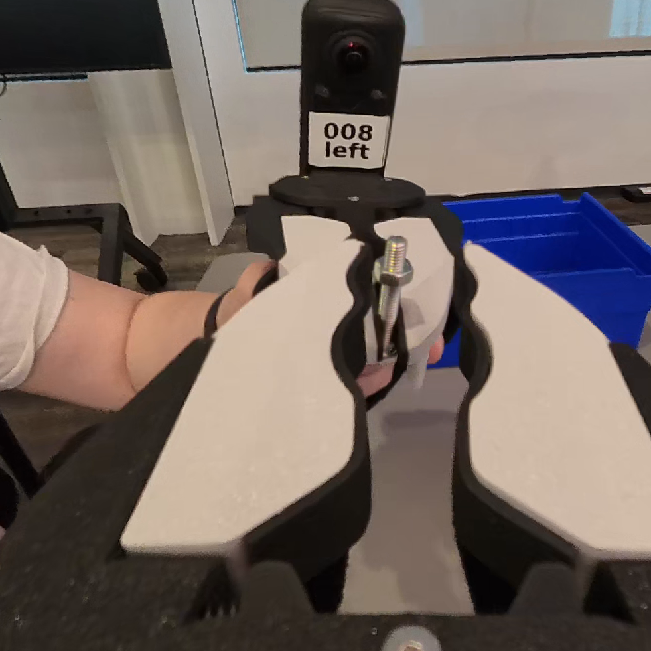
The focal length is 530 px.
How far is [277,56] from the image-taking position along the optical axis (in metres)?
2.700

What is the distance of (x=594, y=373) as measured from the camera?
8.2 cm

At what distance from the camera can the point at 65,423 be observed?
5.759ft

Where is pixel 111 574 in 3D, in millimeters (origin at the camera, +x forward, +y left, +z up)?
(66, 22, -27)

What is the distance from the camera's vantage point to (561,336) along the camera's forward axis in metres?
0.089

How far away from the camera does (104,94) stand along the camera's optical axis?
8.219ft

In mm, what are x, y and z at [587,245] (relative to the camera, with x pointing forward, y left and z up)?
(603, -324, 99)

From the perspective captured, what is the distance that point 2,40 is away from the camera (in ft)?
4.976

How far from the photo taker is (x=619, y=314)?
46.9cm

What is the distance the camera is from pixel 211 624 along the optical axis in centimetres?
5.6

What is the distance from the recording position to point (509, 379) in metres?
0.082
